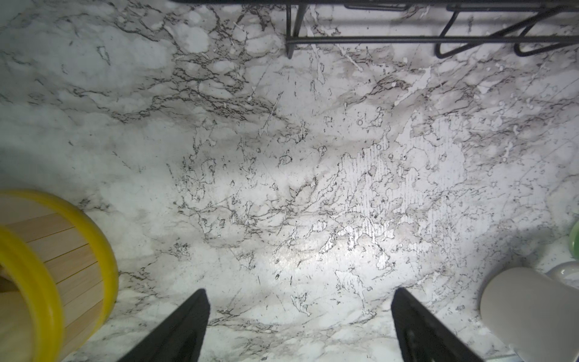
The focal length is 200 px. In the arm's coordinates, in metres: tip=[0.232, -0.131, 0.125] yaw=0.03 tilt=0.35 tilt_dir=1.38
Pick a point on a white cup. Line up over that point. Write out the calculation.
White cup: at (529, 306)
Going straight down, the gripper lands at: (286, 221)
Error right in the picture ≈ 0.229 m
Error up in the picture ≈ -0.071 m
Picture right, in the arm's axes = (cos(yaw), sin(yaw)) = (cos(0.03), sin(0.03)) = (1.000, 0.030)
Picture up, in the arm's axes = (-sin(yaw), cos(yaw)) = (-0.030, 1.000)
Move = error right * picture right + error up * picture up = 0.229 * (1.000, 0.030) + (-0.071) * (-0.030, 1.000) = (0.231, -0.064) m
New position = tip + move = (0.232, -0.131) + (0.231, -0.064) = (0.463, -0.195) m
Distance to move = sqrt(0.231^2 + (-0.064)^2) = 0.240 m
Already lined up (within 0.02 m)? 0.240 >= 0.02, so no
